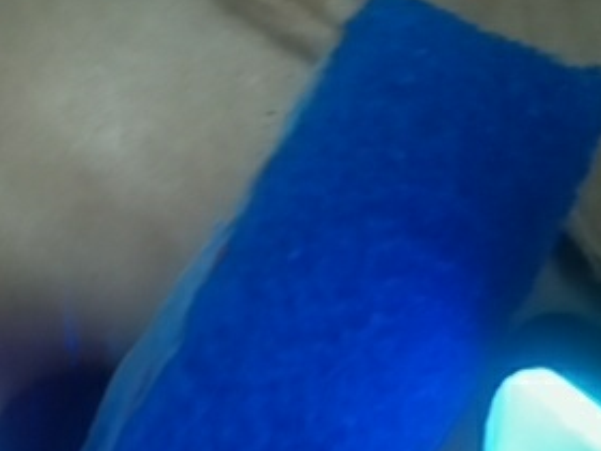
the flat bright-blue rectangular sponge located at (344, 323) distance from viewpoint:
0.069 m.
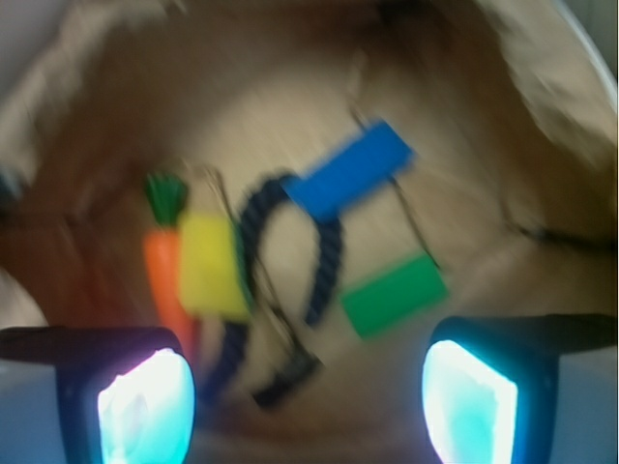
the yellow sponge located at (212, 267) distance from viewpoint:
0.165 m.
